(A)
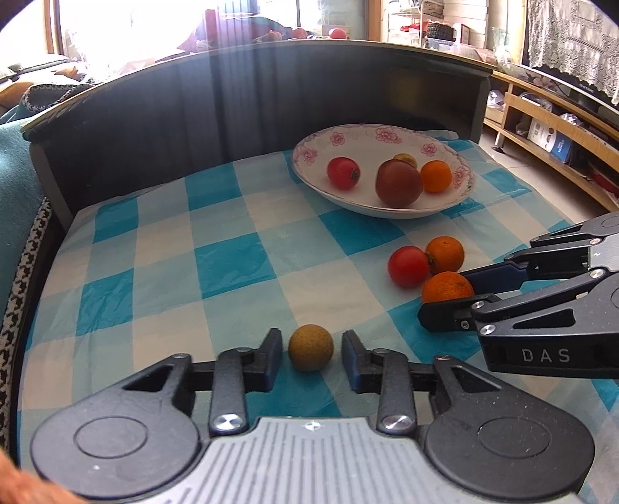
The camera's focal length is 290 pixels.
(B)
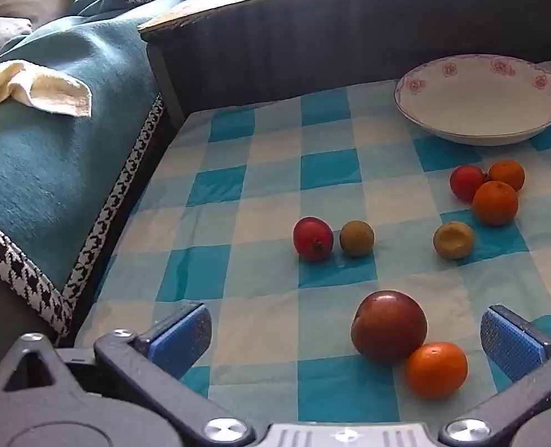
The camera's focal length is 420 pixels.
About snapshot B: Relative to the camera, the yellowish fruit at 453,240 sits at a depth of 0.252 metres.
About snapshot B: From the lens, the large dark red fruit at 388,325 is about 0.204 metres away.
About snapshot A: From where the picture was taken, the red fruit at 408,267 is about 0.179 metres away.
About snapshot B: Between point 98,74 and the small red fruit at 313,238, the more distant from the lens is point 98,74.
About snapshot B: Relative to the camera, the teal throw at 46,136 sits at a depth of 0.303 metres.
